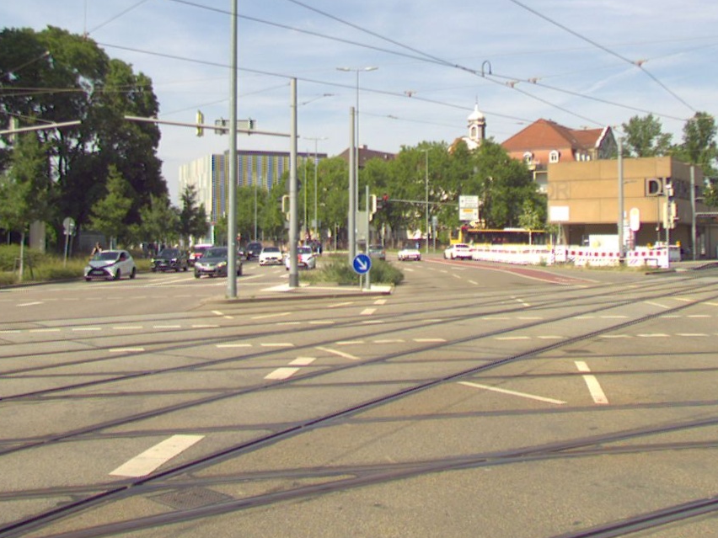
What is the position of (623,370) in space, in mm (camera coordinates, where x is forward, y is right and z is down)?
(10162, 3066, 1129)

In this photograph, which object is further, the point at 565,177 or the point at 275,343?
the point at 565,177

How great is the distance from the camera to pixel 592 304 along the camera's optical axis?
20738 millimetres

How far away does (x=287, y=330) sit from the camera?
14.6 m

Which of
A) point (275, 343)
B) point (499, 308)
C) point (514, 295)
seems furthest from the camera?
point (514, 295)

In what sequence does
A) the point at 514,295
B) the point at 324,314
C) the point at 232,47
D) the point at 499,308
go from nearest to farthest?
the point at 324,314
the point at 499,308
the point at 232,47
the point at 514,295

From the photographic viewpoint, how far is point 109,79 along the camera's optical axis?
68.4 m

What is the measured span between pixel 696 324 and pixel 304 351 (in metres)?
7.97

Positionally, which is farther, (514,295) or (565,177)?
(565,177)

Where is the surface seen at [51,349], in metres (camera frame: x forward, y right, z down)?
(11.81, -4.39, 1.12)

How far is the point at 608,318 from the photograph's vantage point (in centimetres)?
1693

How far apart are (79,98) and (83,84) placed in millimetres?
5128

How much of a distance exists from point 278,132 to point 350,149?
6588 mm

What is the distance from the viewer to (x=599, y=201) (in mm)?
65127

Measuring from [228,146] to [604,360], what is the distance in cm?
1370

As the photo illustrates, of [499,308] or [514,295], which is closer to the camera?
[499,308]

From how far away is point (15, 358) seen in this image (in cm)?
1089

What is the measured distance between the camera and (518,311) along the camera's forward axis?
1868 centimetres

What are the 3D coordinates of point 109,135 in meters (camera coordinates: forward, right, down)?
(66.44, -20.20, -10.50)

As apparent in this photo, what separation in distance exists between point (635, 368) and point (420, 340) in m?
3.66

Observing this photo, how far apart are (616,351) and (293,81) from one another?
786 inches

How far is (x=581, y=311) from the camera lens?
747 inches

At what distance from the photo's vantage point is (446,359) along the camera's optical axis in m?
11.0
